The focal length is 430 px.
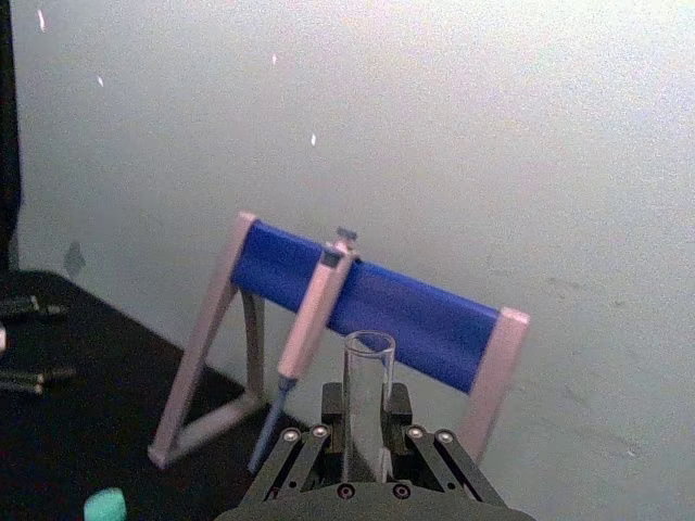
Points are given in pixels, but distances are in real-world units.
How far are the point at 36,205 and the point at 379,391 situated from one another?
94.7 centimetres

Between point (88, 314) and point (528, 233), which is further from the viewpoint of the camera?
point (88, 314)

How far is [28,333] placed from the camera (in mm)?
622

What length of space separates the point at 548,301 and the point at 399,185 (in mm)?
192

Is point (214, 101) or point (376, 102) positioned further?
point (214, 101)

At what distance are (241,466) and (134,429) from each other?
13.4 centimetres

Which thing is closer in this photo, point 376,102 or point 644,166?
point 644,166

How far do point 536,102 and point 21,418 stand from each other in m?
0.63

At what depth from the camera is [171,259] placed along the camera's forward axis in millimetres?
667

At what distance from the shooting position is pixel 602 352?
1.286 ft

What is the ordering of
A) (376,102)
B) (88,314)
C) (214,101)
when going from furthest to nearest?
(88,314) → (214,101) → (376,102)

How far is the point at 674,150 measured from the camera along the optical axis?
346 millimetres

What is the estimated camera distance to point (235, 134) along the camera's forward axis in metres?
0.57

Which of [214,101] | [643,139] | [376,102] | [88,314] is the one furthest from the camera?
[88,314]

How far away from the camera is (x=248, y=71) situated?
1.791ft

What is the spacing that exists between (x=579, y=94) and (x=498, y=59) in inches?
3.16

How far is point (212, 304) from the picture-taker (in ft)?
1.43

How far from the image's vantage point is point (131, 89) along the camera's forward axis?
2.158ft

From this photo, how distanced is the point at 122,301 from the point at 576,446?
706 mm

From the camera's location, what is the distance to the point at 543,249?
0.40m

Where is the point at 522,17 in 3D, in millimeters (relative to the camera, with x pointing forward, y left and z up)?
(386, -162, 222)

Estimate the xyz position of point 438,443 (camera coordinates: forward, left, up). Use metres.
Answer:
(0.133, -0.029, -0.057)

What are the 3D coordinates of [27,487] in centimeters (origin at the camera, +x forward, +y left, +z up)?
(39.3, 29.4, -21.1)
